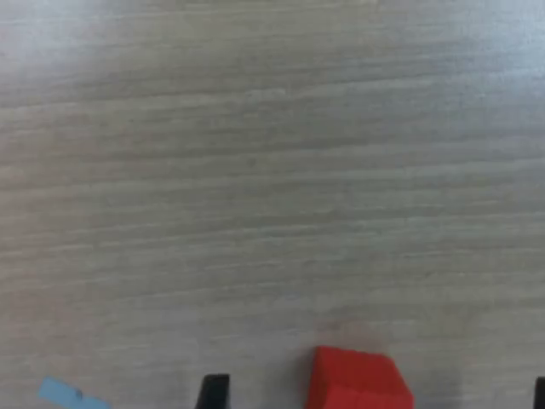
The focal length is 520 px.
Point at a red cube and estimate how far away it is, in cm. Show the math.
Location: (351, 379)
Edge pixels: (312, 377), (401, 377)
Span in pixels = 401 − 312 = 89 px
True span ≈ 2.7 cm
Depth = focal length × true span / span in pixels = 520 × 2.7 / 89 = 15.8 cm
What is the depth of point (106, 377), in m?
0.168
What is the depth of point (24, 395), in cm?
16.8
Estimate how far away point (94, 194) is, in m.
0.159
